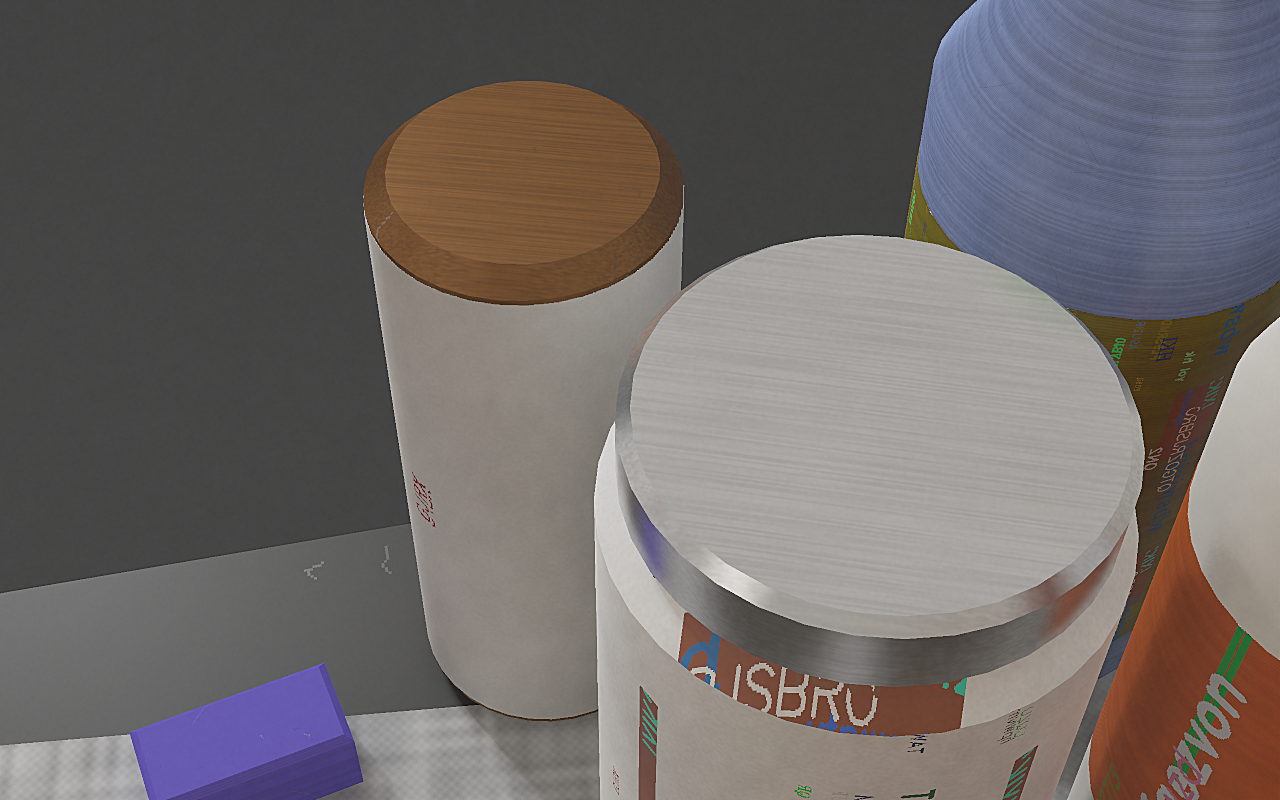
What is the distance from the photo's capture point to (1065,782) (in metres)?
0.365

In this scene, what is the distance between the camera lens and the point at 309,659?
384mm

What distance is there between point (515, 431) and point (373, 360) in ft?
3.229

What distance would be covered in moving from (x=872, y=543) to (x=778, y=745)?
0.104 ft

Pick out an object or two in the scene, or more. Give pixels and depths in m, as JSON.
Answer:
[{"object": "can", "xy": [516, 363], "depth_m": 0.285}]

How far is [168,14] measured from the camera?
1531 millimetres

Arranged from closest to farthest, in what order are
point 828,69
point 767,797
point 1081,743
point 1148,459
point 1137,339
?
point 767,797 < point 1137,339 < point 1148,459 < point 1081,743 < point 828,69

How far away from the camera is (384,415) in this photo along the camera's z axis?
1233mm

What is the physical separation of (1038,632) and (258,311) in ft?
3.702

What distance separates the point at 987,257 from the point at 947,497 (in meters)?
0.081

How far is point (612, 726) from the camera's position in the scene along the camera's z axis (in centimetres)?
27.3

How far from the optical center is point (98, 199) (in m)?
1.376

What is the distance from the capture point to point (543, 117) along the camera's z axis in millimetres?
297

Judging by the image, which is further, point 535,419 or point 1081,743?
point 1081,743

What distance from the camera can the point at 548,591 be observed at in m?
0.334

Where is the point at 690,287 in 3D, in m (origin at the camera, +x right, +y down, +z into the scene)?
(0.007, -0.016, 0.253)

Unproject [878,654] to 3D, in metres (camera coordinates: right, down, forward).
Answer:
(0.030, 0.032, 0.218)

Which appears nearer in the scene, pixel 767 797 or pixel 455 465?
pixel 767 797
